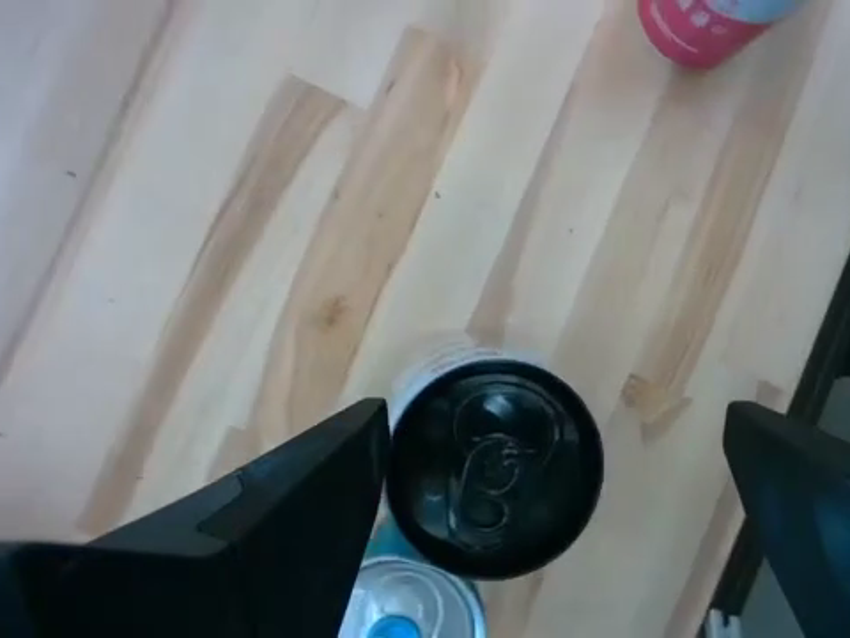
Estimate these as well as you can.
So that the arms' paths don't cross, which object should the right-hand arm in the image handle, the white-and-red can at pixel (700, 29) or the canned beverage at pixel (413, 603)?
the white-and-red can
If a sheet slid horizontally across the camera's lens and covered the white-and-red can at pixel (700, 29) before the canned beverage at pixel (413, 603), which side did it come in from, right or left?
right
Suppose a depth-based mist overlay is applied to the picture. Which of the canned beverage at pixel (413, 603) or the white-and-red can at pixel (700, 29) would be hidden less by the mist?
the canned beverage
A time-of-flight sensor at the camera times light round trips. Which gives the shorter round trip: the black-topped can at pixel (494, 470) or the white-and-red can at pixel (700, 29)?
the black-topped can
If the gripper ignored the item closer to the image's bottom edge, which of the canned beverage at pixel (413, 603) or the black-topped can at pixel (494, 470) would it pick?
the black-topped can
